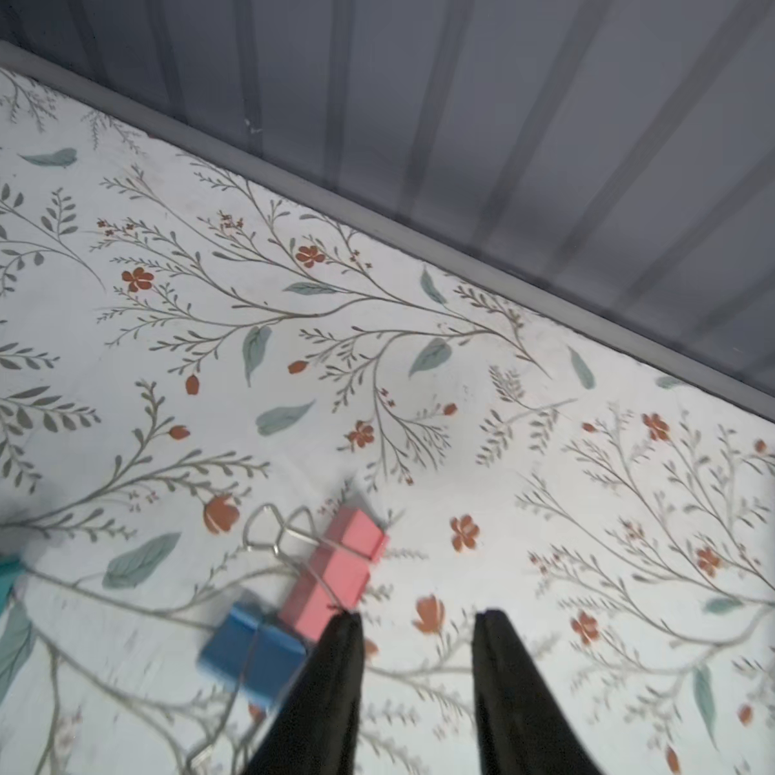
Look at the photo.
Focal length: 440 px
Estimate the left/right move needed to align the gripper with the blue clip seen at [251, 650]. I need it in centimeters. Round it.
6 cm to the left
how far do I still have to push forward to be even with the pink clip seen at [354, 542]
I need it in centimeters. Round it.
8 cm
how far forward must the claw go to be level with the blue clip seen at [251, 650]
I need it in centimeters. Round it.
5 cm
is the pink clip seen at [354, 542] left of the jaws
yes
